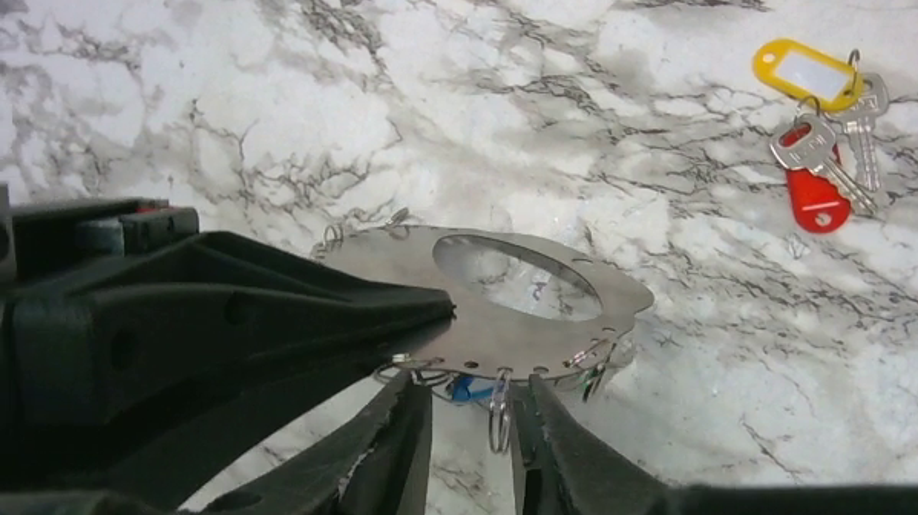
Along the direction of approach, how far does the yellow tag located at (788,65) lie ahead of the tips? Round it. 18 centimetres.
Say whether the arm needs to shift left or right to align with the yellow tag located at (788,65). Right.
